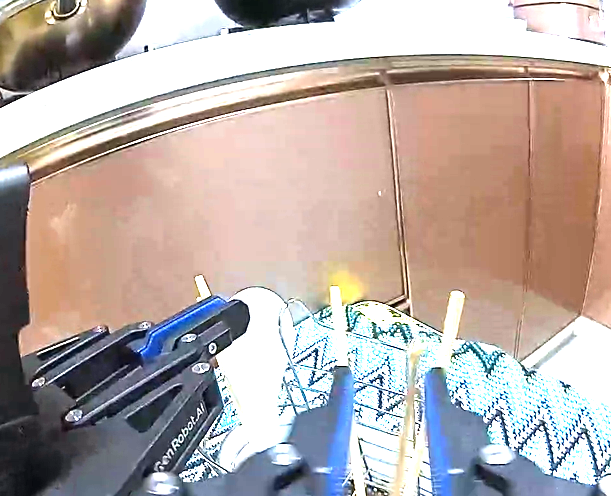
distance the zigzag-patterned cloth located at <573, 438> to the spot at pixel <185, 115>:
46 cm
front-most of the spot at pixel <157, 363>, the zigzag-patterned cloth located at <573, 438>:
The spot at pixel <157, 363>
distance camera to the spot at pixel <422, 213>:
53 cm
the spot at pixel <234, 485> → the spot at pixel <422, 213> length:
50 cm
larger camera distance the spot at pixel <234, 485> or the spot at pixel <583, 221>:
The spot at pixel <583, 221>
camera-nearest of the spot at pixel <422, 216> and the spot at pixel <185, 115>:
The spot at pixel <185, 115>
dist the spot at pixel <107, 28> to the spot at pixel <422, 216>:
56 cm
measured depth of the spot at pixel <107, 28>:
48 cm
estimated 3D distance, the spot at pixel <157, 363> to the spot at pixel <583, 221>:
91 cm
